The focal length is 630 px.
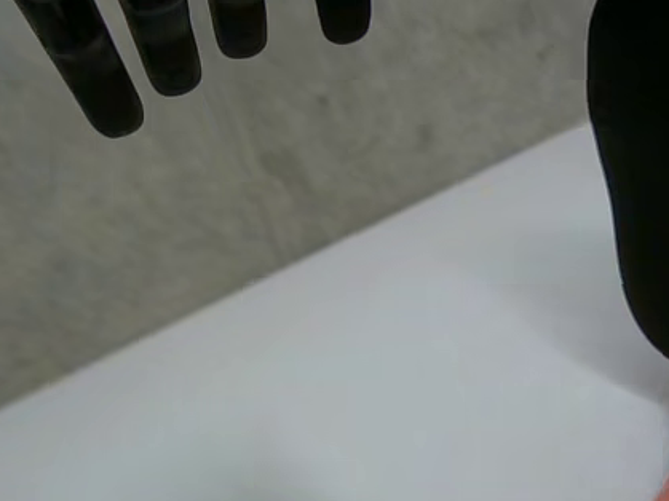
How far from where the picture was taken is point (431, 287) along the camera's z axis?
0.533 m

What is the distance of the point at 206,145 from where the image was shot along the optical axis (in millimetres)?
624

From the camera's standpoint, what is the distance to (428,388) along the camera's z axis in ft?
1.328

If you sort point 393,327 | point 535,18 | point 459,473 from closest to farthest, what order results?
point 459,473
point 393,327
point 535,18

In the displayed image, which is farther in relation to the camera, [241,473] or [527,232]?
[527,232]

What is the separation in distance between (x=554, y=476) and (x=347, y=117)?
46.7 cm

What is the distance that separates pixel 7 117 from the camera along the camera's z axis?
54.2 centimetres

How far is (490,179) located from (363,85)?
0.617 feet

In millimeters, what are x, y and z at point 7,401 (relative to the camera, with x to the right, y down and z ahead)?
(-300, 139, 579)

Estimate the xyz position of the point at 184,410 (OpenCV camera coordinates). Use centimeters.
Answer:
(-11.2, 12.1, 47.2)

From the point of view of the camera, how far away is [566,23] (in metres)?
0.796

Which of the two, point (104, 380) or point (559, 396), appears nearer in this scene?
point (559, 396)

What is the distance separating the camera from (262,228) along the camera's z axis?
66.5cm

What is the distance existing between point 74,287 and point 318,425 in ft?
1.010

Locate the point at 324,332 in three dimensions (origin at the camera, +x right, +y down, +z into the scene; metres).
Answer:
(-0.007, 0.068, 0.517)

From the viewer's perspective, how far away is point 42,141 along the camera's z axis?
0.558 metres

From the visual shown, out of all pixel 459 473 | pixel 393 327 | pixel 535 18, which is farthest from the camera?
pixel 535 18

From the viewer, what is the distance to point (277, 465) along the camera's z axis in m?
0.378

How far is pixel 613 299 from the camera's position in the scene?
439 mm

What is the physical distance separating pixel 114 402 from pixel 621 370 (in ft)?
1.276

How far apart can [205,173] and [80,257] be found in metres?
0.142

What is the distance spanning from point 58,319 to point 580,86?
695 millimetres

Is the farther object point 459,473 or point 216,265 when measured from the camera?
point 216,265
